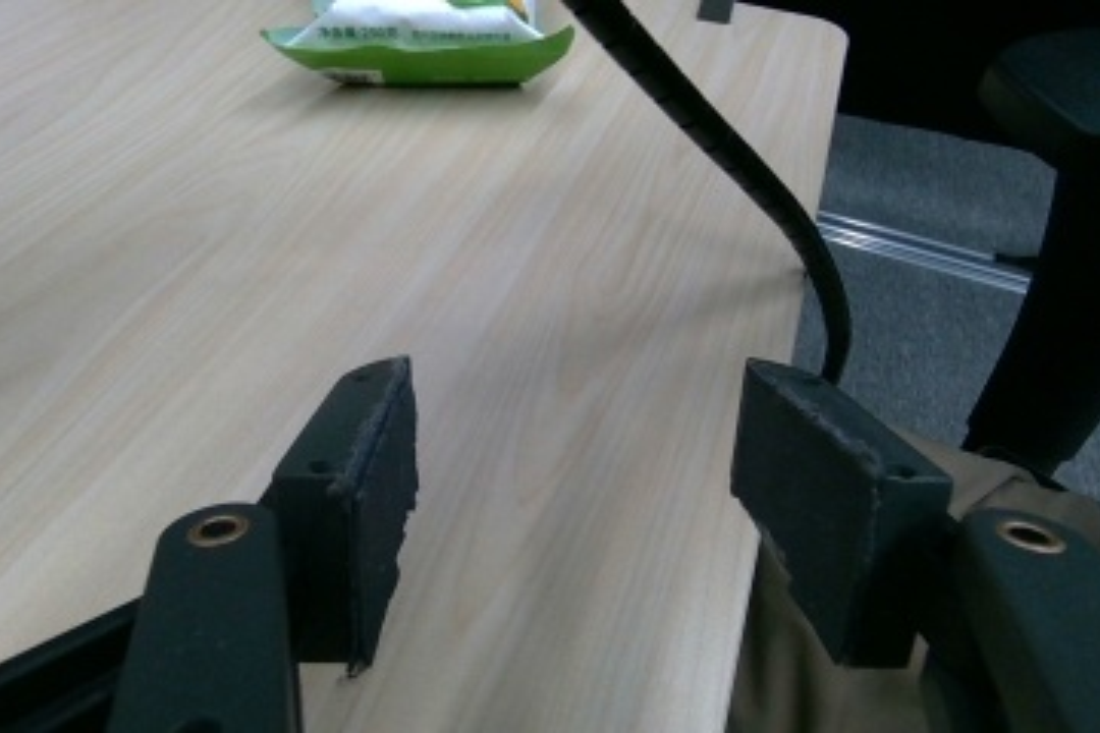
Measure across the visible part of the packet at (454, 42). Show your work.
Actual span ~ 14.3 cm
Endpoints: (273, 42), (569, 42)
Span in pixels = 569 - 273 = 296 px
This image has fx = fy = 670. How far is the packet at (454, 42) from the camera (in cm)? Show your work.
Distance from the camera = focal length * actual span / span in pixels = 670 * 14.3 / 296 = 32.4 cm
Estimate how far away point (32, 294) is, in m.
0.245
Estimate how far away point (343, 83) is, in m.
0.350
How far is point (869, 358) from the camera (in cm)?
113.1
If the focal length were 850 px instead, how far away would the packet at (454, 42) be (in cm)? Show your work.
Distance from the camera = focal length * actual span / span in pixels = 850 * 14.3 / 296 = 41.1 cm
